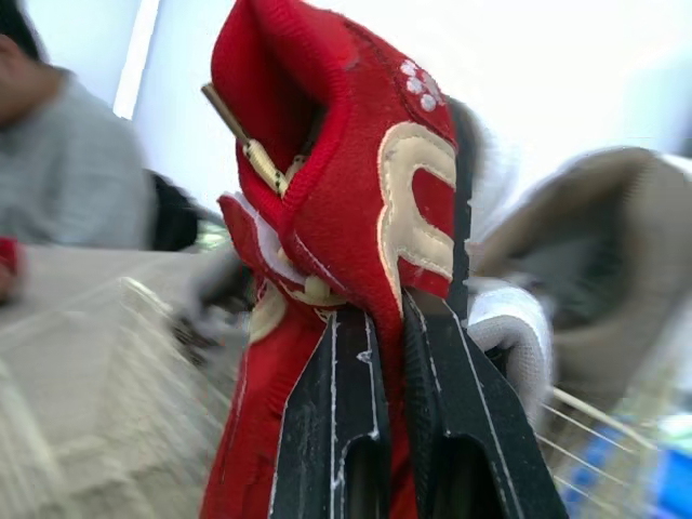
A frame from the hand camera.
What's the distance from my viewpoint to the spot at [421, 504] (centimetres)? Reply in plain English.
That's 6.6cm.
Estimate how far from the lens the spot at [539, 340] is. Give it in centimetres. Reply in plain English.
Roughly 12.5cm from the viewpoint.
Find the depth of the spot at [604, 351]. Give it in centimetres. Reply in plain English.
Close to 16.4cm.
